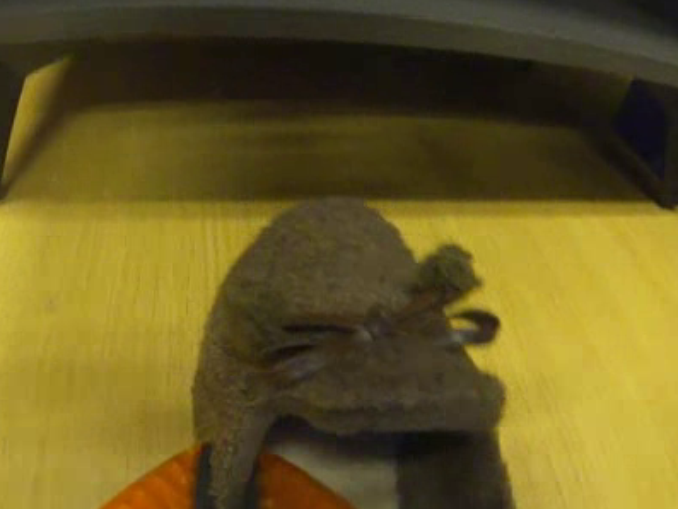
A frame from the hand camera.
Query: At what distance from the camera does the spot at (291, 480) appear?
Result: 12.5 centimeters
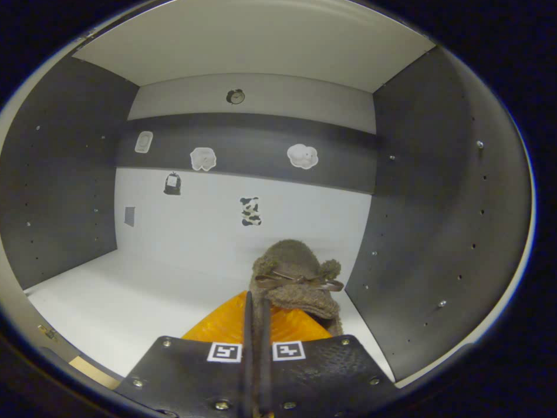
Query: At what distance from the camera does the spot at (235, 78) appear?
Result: 25.4 centimeters
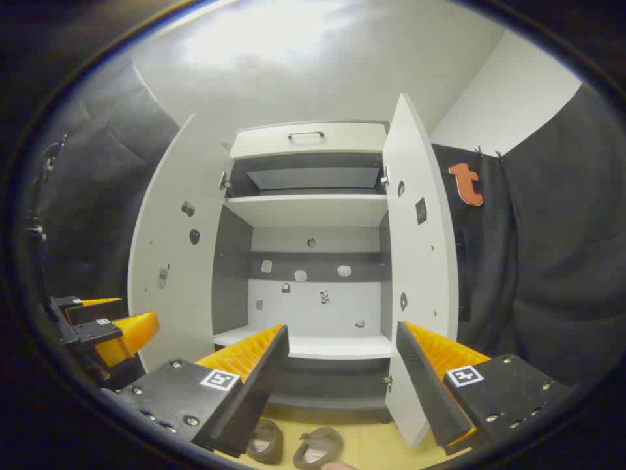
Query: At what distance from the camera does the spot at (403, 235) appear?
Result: 38.4 centimeters
